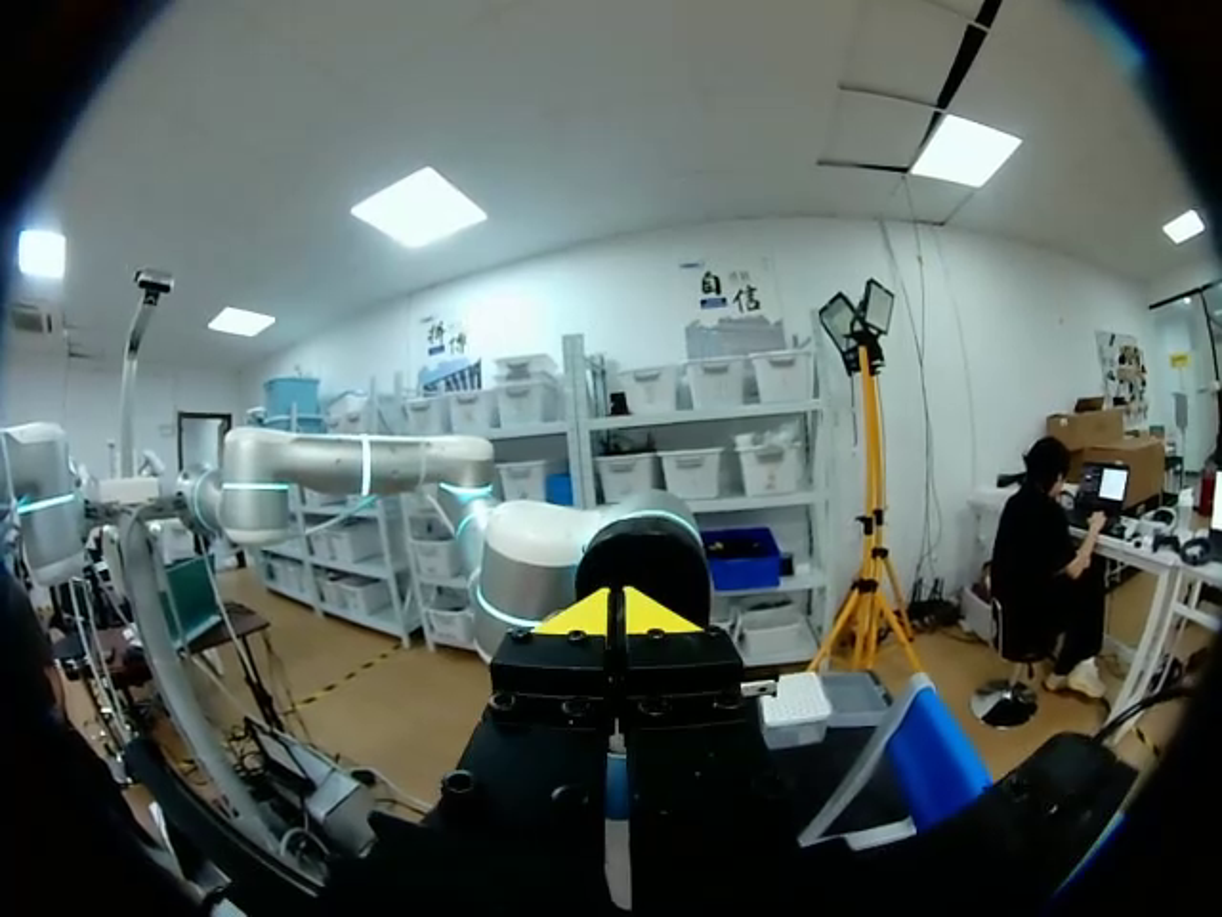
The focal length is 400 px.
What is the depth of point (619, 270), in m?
2.410
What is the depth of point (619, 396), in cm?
212.9
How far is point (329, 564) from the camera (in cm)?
242.9
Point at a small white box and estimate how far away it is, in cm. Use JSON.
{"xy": [625, 476], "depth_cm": 191.6}
